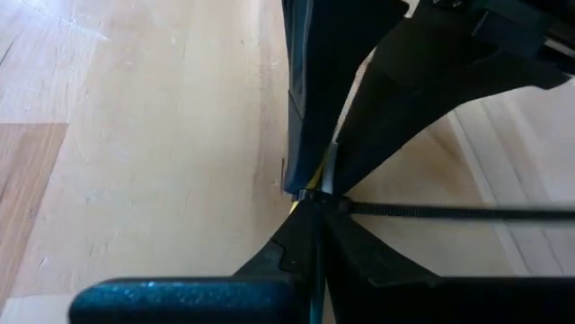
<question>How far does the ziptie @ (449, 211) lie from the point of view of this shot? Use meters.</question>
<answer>0.124 meters</answer>
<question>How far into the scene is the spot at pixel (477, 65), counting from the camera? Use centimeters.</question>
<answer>7.9 centimeters</answer>
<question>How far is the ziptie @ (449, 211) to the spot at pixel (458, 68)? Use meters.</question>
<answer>0.068 meters</answer>
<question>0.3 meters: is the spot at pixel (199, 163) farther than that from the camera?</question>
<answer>nope</answer>
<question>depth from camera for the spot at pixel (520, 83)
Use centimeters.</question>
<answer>8.4 centimeters</answer>
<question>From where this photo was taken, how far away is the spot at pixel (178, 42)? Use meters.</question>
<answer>0.144 meters</answer>
